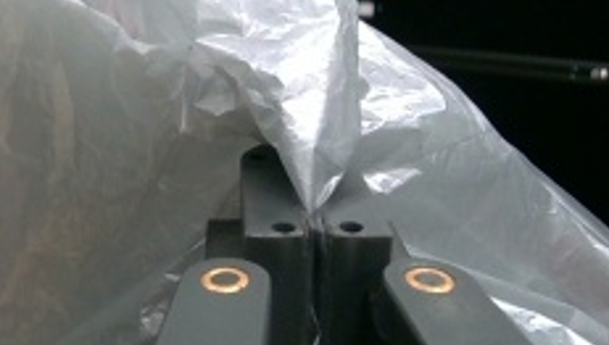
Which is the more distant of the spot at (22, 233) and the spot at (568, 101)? The spot at (568, 101).
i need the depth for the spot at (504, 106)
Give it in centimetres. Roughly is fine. 119 centimetres.
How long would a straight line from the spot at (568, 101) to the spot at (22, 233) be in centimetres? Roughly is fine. 113 centimetres.
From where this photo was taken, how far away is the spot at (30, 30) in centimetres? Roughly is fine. 11 centimetres.
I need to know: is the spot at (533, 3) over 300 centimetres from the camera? No.
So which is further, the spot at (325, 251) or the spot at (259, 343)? The spot at (325, 251).
